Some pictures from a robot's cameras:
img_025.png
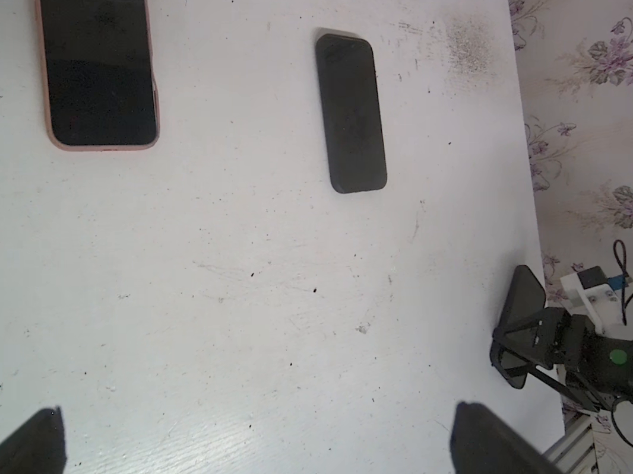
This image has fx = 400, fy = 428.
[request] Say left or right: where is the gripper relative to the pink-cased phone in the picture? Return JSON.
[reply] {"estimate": "right"}
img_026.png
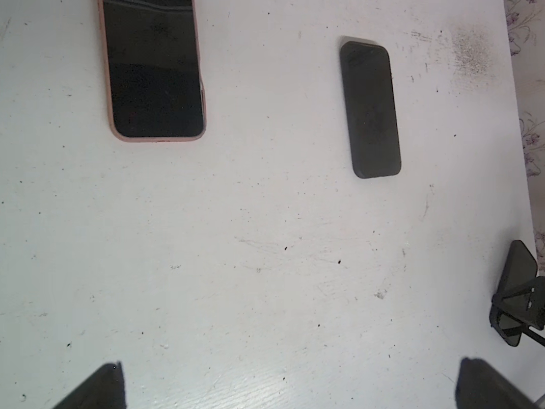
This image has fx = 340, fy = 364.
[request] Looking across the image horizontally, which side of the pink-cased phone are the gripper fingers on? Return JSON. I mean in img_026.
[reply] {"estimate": "right"}
